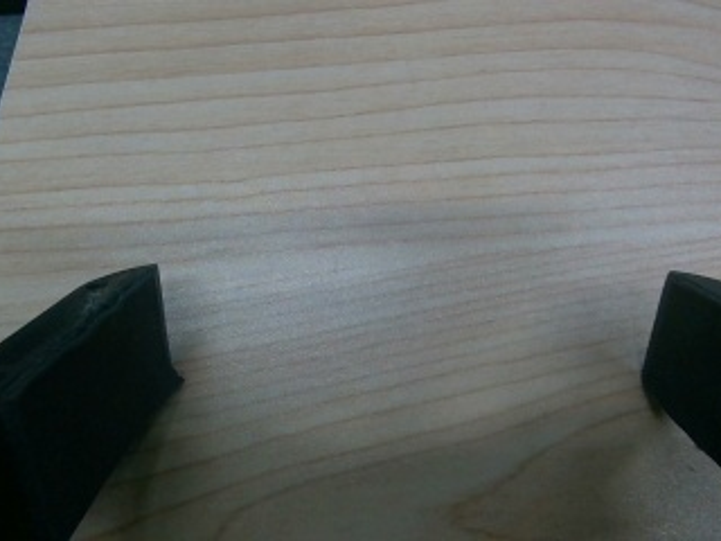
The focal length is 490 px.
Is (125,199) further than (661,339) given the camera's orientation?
Yes

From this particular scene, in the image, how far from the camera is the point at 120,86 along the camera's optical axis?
130mm

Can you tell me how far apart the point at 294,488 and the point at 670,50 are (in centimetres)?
14.9

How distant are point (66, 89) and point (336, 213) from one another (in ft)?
0.272

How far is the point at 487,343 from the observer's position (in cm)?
10.1

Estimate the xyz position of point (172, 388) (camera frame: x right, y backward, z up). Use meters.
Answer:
(-0.037, -0.095, -0.023)

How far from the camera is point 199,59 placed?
0.440 feet

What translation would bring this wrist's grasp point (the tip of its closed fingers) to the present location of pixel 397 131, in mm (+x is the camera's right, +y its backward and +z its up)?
(0, -10, 43)

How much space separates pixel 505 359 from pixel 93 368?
2.91 inches

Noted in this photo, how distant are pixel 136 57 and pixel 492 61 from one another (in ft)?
0.322

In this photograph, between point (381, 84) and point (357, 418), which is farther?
point (381, 84)

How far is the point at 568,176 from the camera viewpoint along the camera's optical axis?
0.118 meters

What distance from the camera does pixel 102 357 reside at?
0.067 metres

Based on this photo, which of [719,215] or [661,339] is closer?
[661,339]

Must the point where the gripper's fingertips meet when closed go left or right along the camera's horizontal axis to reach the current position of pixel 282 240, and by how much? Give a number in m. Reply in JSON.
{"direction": "left", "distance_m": 0.027}

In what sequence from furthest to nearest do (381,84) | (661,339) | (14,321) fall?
(381,84) > (14,321) > (661,339)

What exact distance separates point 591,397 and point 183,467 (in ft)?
0.261

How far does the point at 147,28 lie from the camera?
0.139m

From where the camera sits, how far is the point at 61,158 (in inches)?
4.74

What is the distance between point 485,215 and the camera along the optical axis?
0.113 meters

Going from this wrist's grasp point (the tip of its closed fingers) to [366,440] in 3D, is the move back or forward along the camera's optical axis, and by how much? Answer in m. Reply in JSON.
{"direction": "back", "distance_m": 0.021}

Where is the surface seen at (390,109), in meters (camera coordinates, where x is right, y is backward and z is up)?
(0.008, -0.126, 0.042)

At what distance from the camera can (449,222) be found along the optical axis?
11.2 cm

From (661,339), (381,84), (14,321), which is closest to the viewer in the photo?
(661,339)

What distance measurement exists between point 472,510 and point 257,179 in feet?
0.277

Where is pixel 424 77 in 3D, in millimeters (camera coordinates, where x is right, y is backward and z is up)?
(17, -131, 52)

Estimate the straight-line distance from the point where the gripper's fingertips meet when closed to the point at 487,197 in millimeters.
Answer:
32
